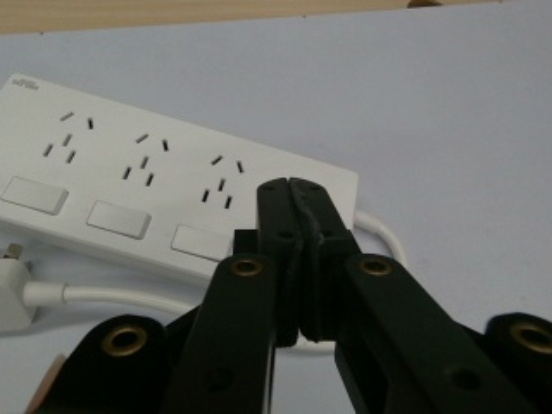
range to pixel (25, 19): 0.289 meters.
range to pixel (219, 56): 0.278 meters.
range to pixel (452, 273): 0.235 meters.
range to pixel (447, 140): 0.281 meters.
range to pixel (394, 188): 0.254 meters.
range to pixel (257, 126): 0.257 meters.
